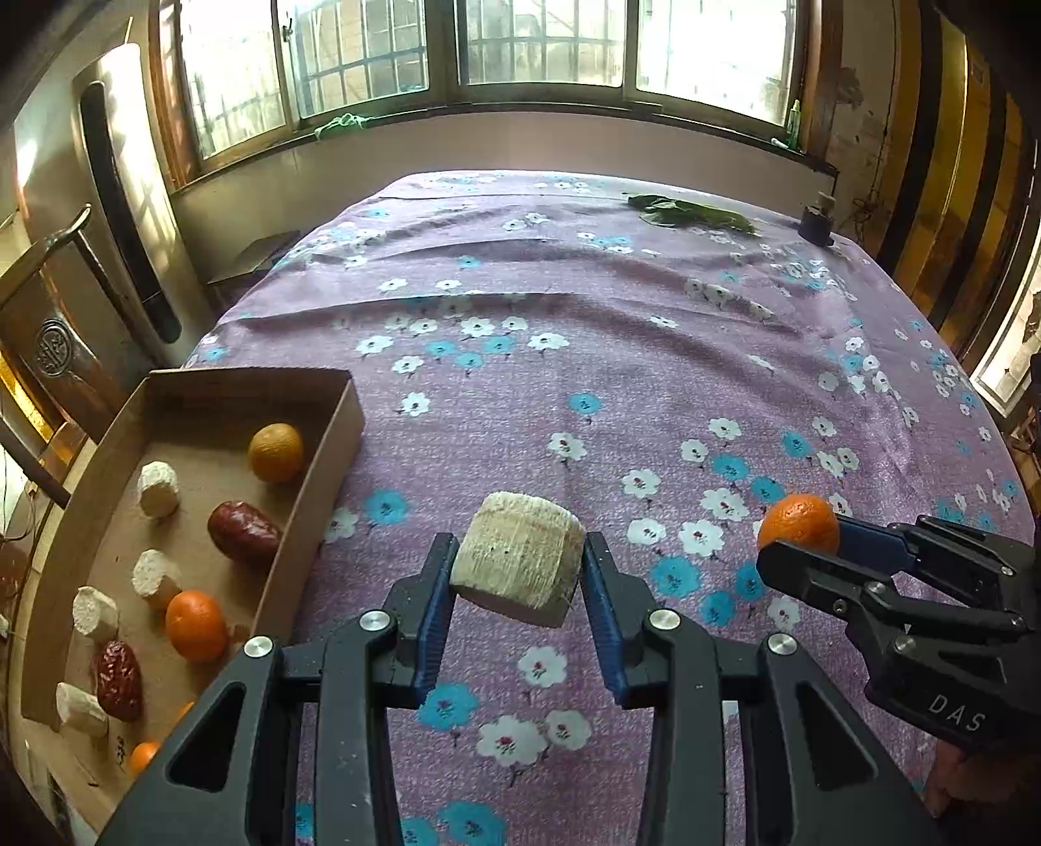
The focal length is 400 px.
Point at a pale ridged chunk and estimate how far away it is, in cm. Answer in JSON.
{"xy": [516, 559], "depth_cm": 9.8}
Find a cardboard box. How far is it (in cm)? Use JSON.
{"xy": [324, 455], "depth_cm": 17.1}
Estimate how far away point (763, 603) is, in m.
0.155
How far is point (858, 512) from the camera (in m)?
0.180
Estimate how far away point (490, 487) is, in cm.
20.3
